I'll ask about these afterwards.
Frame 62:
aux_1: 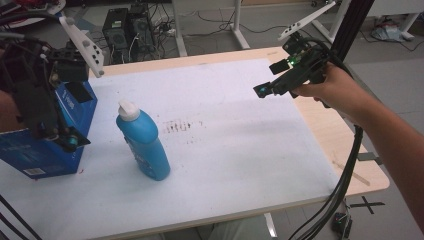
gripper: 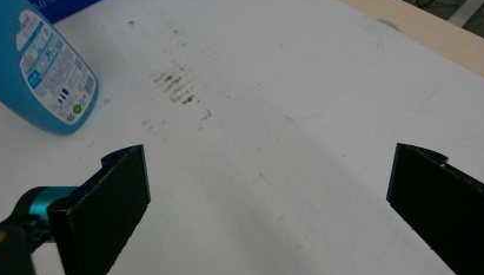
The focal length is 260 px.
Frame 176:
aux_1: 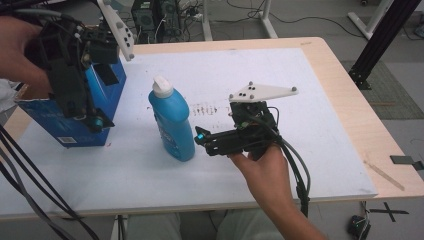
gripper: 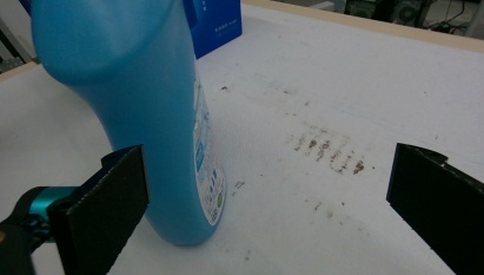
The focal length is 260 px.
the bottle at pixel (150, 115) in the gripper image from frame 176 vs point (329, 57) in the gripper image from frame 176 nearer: the bottle at pixel (150, 115) in the gripper image from frame 176
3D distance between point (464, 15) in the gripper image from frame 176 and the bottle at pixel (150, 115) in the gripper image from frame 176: 74.8 inches
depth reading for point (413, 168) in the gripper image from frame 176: 3.3 inches
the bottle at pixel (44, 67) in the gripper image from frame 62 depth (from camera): 9.4 inches
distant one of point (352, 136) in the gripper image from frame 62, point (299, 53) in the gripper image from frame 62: point (299, 53) in the gripper image from frame 62
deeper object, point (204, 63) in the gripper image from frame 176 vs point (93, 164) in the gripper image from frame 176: point (204, 63) in the gripper image from frame 176
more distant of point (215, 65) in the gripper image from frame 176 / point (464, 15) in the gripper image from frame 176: point (464, 15) in the gripper image from frame 176
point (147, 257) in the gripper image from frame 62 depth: 8.8 inches
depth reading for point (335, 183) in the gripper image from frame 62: 9.6 inches
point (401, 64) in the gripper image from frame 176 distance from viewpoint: 12.7 inches
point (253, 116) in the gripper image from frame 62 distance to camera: 11.2 inches
